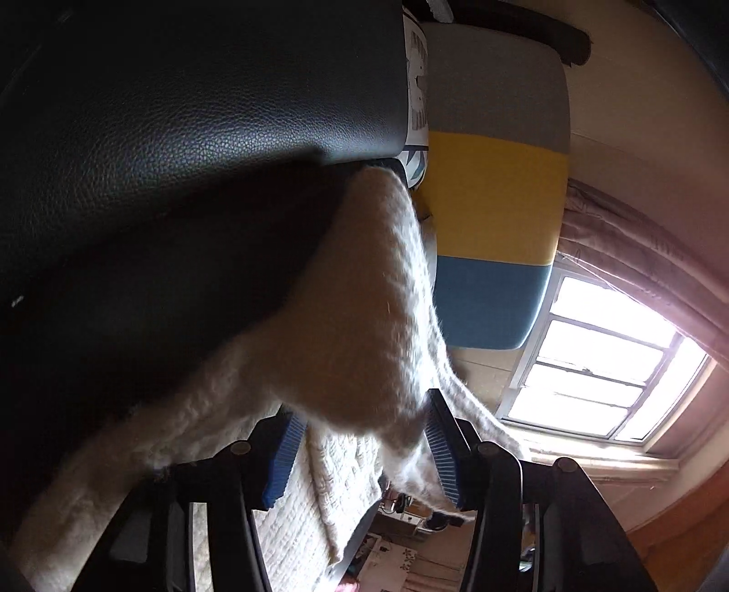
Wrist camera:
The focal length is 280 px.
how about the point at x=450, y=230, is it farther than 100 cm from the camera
No.
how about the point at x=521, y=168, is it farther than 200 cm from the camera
No.
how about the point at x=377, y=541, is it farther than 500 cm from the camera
No.
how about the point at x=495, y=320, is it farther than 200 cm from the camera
No.
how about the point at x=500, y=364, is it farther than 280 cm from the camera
No.
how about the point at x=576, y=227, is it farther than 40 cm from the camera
Yes.
